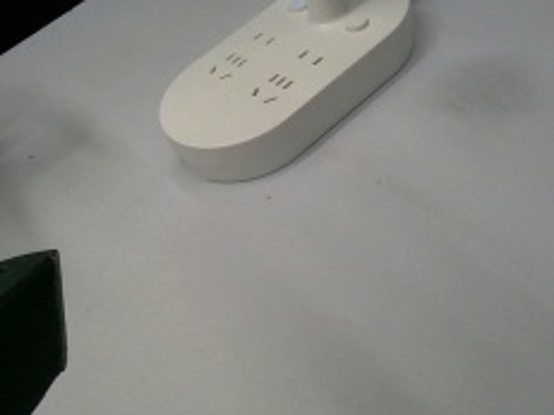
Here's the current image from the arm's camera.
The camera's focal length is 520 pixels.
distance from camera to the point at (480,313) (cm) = 22
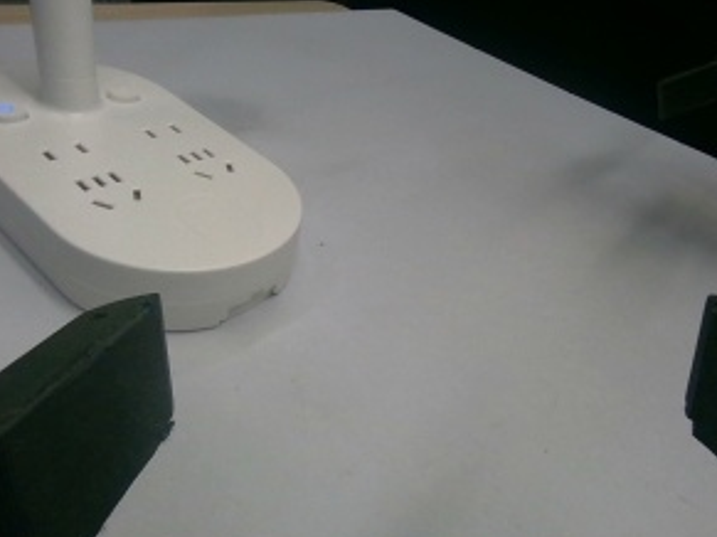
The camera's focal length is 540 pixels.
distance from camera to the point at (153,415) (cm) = 8
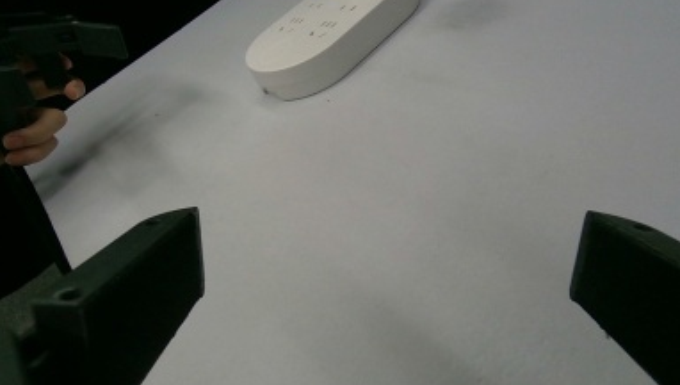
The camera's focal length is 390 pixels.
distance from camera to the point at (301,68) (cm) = 30
